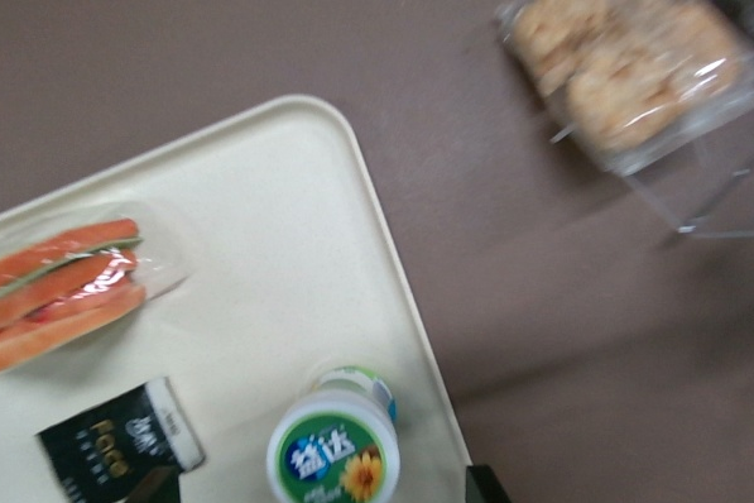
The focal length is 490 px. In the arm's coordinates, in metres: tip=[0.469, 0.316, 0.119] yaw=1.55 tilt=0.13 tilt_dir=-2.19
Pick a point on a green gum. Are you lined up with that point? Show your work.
Green gum: pixel (334, 455)
Going straight down, the gripper lands at: (340, 443)
Offset right in the image ~ -0.002 m
Offset up in the image ~ -0.004 m
Image right, in the arm's axes = (cos(yaw), sin(yaw)) = (cos(1.55), sin(1.55)) = (0.021, 1.000)
Image up, in the arm's axes = (-sin(yaw), cos(yaw)) = (-1.000, 0.021)
Move = offset right * image right + offset up * image up = -0.002 * (0.021, 1.000) + (-0.004) * (-1.000, 0.021) = (0.004, -0.002) m
Target = tip + move = (0.469, 0.316) + (0.004, -0.002) = (0.473, 0.314) m
Length of the move = sqrt(0.004**2 + (-0.002)**2) = 0.004 m
Lined up (within 0.02 m)? 0.004 < 0.02, so yes
